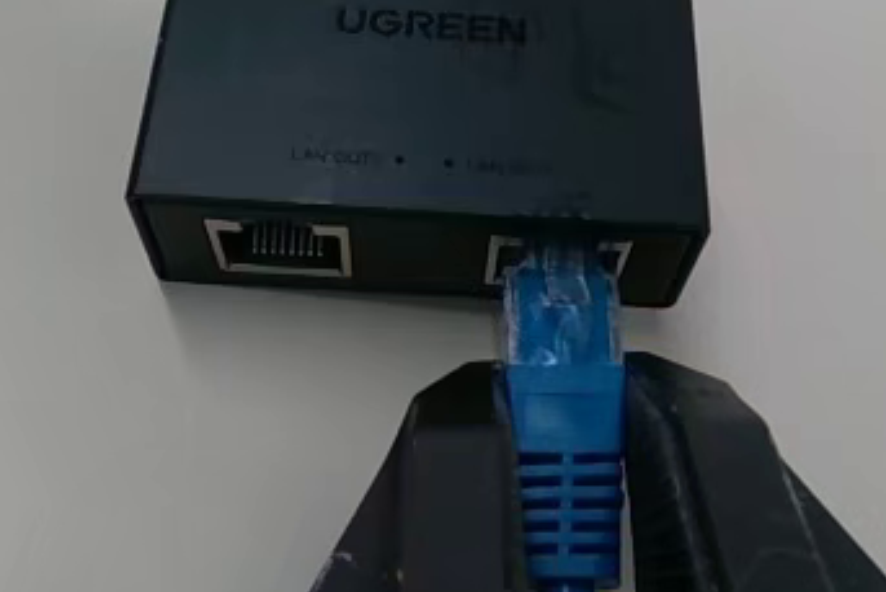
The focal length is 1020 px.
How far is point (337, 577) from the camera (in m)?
0.067
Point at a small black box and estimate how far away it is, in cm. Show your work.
Position in the image: (427, 73)
Endpoints: (154, 67), (696, 95)
Apparent size = sqrt((696 - 154)^2 + (95 - 67)^2) = 543 px
True size ≈ 5.4 cm
Depth = focal length * true size / apparent size = 1020 * 5.4 / 543 = 10.1 cm
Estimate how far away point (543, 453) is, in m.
0.087
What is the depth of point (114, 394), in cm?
10.7
